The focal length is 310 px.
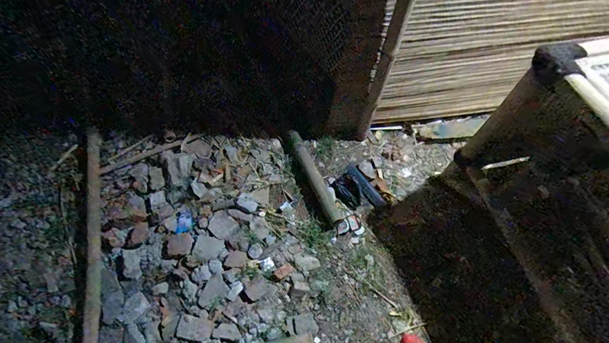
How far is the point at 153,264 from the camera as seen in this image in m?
1.498

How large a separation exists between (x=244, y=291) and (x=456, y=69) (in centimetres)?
156.9

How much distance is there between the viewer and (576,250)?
1284 mm

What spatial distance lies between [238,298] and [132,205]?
77.9 centimetres

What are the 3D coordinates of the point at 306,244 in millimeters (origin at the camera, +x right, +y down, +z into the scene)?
(9, 366, 1559)

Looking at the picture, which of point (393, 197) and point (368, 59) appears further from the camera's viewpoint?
point (393, 197)

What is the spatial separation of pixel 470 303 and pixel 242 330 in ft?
3.269

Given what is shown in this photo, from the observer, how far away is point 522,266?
1.355 metres

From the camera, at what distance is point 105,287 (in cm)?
143.6

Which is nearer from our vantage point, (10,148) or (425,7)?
(425,7)

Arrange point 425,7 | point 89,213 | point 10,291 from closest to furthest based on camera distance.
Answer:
point 425,7 < point 10,291 < point 89,213

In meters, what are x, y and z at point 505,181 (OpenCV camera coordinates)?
(0.949, 0.049, 1.455)

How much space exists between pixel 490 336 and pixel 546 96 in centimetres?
101.2

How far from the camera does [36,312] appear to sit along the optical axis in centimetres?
139.1

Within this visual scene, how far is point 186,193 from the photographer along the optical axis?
5.502 feet

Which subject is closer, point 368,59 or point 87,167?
point 368,59

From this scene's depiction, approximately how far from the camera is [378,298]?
55.25 inches

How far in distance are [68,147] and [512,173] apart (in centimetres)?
248.7

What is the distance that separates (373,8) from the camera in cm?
134.5

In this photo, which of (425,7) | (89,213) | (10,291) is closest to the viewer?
(425,7)

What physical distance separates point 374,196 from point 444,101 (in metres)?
0.711

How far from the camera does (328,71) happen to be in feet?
5.423

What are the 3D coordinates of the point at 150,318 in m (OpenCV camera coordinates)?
(-0.678, 0.644, 1.359)
